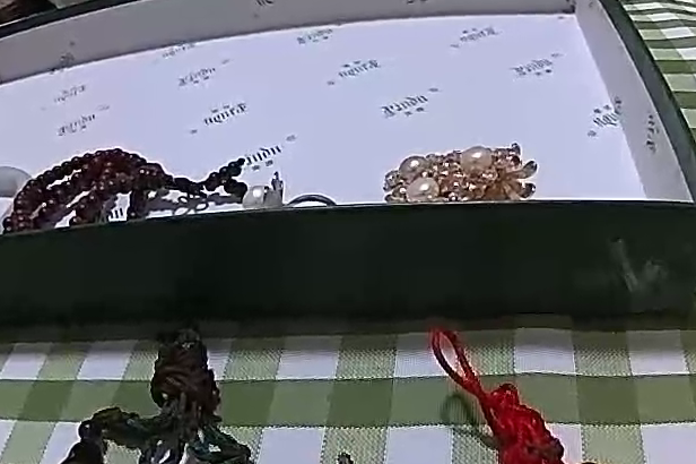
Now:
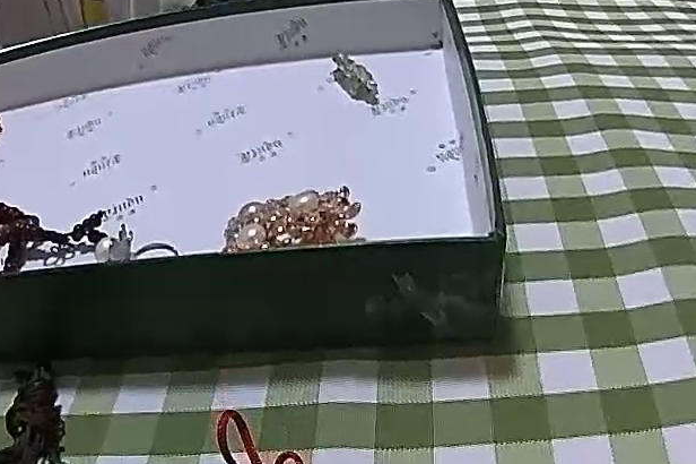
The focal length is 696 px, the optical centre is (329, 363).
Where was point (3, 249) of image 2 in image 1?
[123, 198]
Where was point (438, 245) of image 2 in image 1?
[647, 208]
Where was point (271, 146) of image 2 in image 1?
[416, 101]
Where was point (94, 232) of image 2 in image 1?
[231, 181]
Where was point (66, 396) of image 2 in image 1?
[217, 359]
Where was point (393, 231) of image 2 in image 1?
[564, 194]
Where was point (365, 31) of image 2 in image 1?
out of view
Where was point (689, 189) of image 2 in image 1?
out of view
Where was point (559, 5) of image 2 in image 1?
out of view
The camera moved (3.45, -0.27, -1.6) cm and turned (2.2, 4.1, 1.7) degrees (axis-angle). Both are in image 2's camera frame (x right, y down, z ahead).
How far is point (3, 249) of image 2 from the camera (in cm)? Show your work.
In image 1: (123, 198)
Lens distortion: too large to triangulate
Depth by eye ≈ 24.1 cm
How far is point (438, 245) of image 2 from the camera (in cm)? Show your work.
In image 1: (647, 208)
Lens distortion: too large to triangulate
Depth by eye ≈ 15.8 cm
